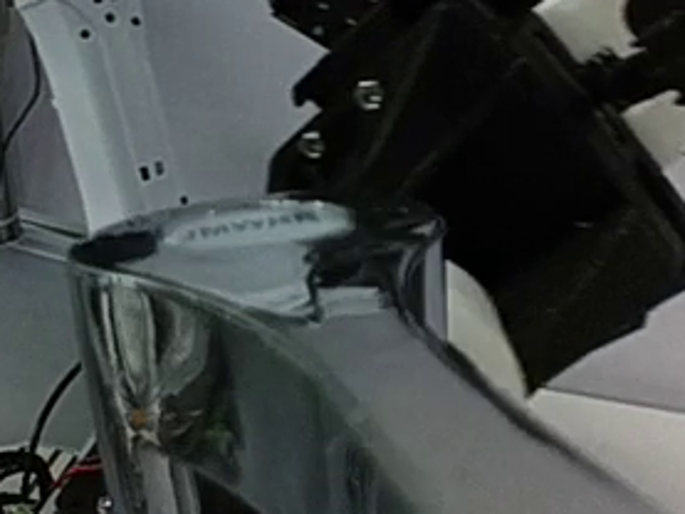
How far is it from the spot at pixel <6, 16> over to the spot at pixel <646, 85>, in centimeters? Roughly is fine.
Looks like 62 cm.
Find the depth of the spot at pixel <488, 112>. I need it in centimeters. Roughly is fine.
17 cm, roughly.
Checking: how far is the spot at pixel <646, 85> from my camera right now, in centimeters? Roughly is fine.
About 18 cm.
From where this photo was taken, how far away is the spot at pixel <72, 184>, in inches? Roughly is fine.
The camera is 30 in from the spot at pixel <72, 184>.
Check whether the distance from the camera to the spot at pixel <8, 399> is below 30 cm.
no
